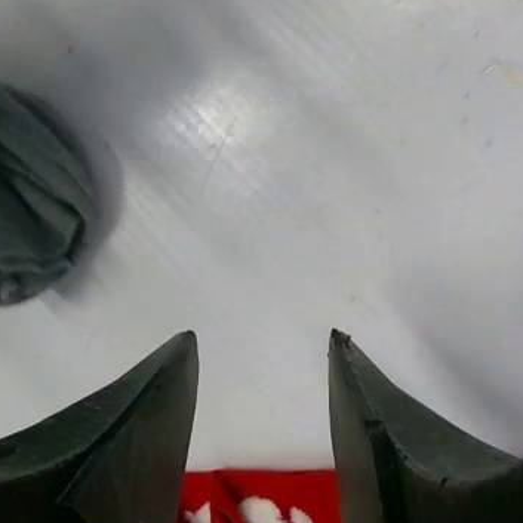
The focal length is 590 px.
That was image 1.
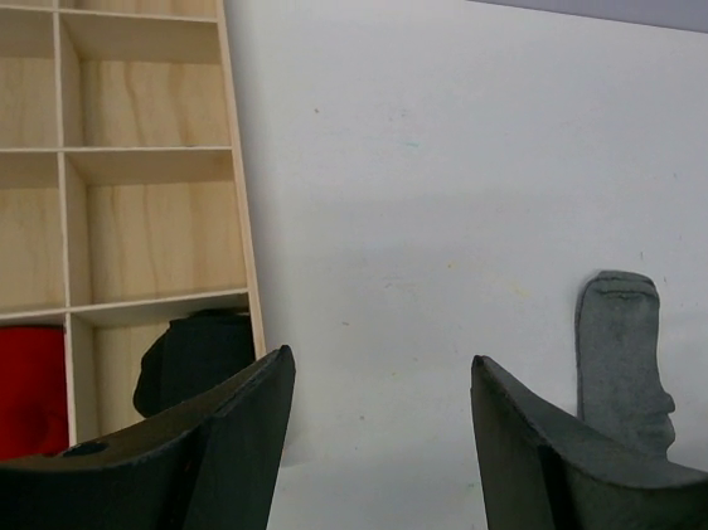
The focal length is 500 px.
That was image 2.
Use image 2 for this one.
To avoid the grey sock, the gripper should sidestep left.
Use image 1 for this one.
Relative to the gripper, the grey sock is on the left.
